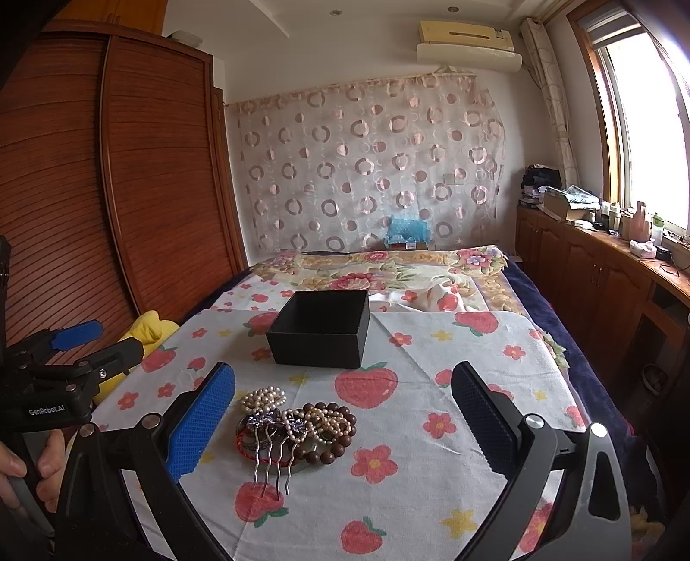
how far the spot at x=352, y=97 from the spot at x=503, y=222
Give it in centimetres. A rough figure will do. About 160cm apart.
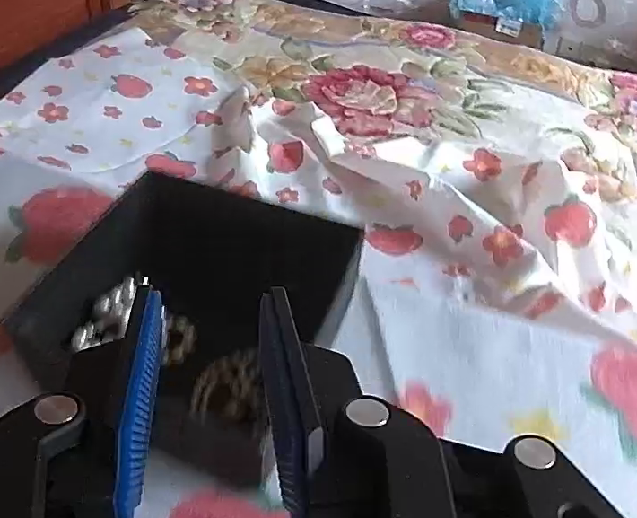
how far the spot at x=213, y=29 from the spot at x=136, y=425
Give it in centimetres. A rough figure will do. About 124cm apart.
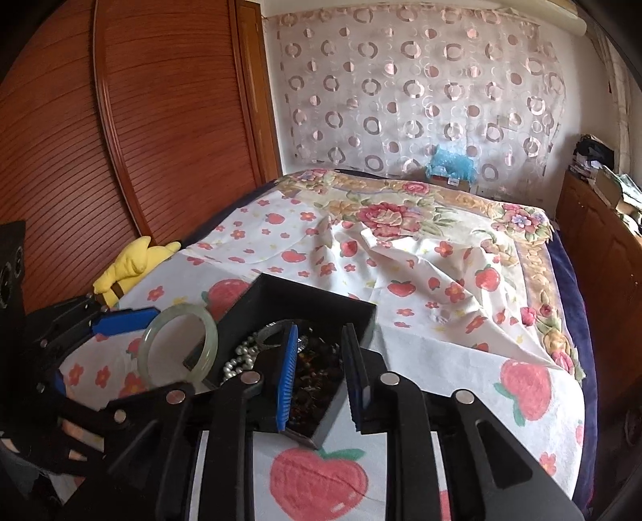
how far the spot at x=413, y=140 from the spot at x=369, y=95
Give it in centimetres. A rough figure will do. About 48cm apart.
